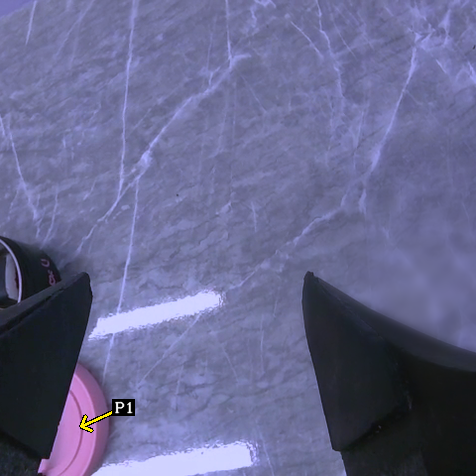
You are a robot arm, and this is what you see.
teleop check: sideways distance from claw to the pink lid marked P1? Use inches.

Looks like 4.2 inches to the left.

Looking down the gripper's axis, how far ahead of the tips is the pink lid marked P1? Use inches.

Estimated 0.3 inches.

